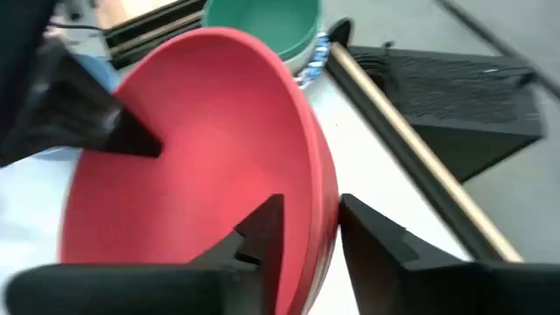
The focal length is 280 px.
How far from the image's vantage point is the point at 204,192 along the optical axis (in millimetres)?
170

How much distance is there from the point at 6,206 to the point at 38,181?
0.044m

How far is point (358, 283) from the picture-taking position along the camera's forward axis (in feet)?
0.271

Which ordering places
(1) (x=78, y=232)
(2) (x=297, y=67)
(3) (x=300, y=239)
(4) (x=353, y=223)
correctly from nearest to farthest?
1. (4) (x=353, y=223)
2. (3) (x=300, y=239)
3. (1) (x=78, y=232)
4. (2) (x=297, y=67)

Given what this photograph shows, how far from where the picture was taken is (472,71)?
69.6cm

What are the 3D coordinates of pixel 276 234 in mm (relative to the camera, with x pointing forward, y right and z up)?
(79, -2, -21)

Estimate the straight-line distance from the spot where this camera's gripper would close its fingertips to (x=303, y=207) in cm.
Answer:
1.5

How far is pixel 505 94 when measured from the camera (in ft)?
2.205

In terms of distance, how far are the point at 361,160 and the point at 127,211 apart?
272 millimetres

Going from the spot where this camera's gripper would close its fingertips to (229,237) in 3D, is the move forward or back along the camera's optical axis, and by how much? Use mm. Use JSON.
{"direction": "back", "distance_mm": 39}

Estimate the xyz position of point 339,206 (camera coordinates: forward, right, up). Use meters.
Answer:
(0.099, 0.020, -0.017)

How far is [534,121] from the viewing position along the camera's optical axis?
2.117 feet

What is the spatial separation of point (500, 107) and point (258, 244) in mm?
805

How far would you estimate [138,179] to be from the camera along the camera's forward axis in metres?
0.171

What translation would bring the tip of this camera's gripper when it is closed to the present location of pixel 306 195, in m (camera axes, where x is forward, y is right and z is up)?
(0.014, 0.000, 0.003)

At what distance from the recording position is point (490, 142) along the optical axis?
0.712 meters

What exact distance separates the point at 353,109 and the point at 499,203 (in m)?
1.099

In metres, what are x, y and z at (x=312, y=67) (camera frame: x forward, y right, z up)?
(0.357, 0.038, 0.116)

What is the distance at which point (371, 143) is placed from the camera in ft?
1.196

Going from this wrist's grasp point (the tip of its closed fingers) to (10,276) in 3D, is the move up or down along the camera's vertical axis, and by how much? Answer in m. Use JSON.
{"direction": "down", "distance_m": 0.116}

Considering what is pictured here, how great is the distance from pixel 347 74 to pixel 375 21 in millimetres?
1306

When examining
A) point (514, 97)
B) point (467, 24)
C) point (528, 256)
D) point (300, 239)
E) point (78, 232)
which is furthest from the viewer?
point (467, 24)

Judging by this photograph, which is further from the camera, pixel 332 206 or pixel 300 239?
pixel 300 239

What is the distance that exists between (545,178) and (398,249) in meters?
1.517

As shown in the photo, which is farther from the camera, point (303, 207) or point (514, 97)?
point (514, 97)

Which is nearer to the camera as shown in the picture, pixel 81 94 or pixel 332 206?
pixel 332 206

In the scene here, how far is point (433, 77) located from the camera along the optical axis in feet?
2.273
